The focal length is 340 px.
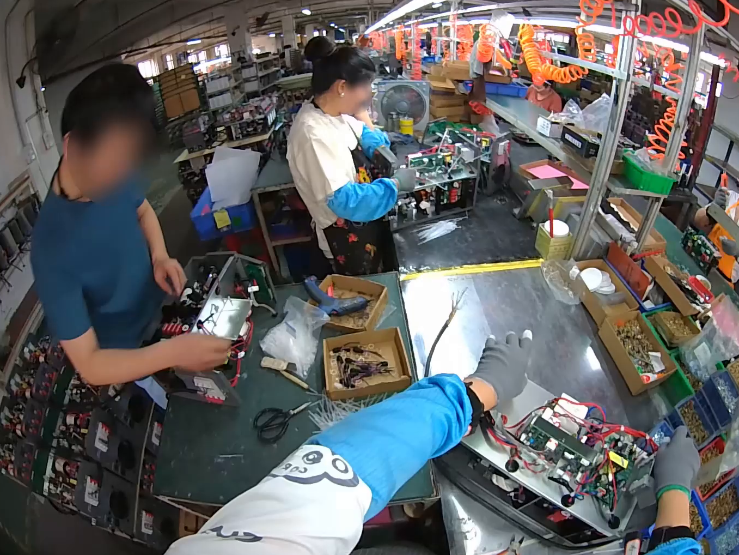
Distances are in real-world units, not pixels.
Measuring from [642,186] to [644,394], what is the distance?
675 millimetres

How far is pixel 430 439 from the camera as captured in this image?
0.331m

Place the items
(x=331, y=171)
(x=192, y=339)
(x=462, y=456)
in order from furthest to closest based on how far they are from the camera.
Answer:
(x=331, y=171)
(x=462, y=456)
(x=192, y=339)

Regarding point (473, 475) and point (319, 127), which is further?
point (319, 127)

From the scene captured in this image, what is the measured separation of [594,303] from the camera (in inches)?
36.04

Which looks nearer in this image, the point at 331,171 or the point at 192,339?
the point at 192,339

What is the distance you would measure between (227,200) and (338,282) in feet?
4.870

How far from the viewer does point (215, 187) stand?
2090 mm

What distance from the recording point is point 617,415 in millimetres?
661

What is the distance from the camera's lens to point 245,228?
1.931 meters

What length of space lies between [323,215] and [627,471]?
3.862 ft

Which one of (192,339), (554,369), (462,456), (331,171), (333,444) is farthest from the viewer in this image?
(331,171)

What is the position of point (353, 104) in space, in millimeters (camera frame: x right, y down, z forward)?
(-69, -614, 1078)

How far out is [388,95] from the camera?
2094 millimetres

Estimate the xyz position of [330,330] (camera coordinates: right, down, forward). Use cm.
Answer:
(-11.9, 15.7, 98.6)

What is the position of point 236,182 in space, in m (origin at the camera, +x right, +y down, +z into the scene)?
(-0.936, -0.659, 2.136)

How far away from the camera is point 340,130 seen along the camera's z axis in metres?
1.068

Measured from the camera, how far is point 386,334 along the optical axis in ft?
3.069

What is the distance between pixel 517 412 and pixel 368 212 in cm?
77.5

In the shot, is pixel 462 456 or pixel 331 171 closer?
pixel 462 456

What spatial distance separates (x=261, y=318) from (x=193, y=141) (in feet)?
7.758

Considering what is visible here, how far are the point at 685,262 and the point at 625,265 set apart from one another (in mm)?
610

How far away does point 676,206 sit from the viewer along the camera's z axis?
5.343 ft
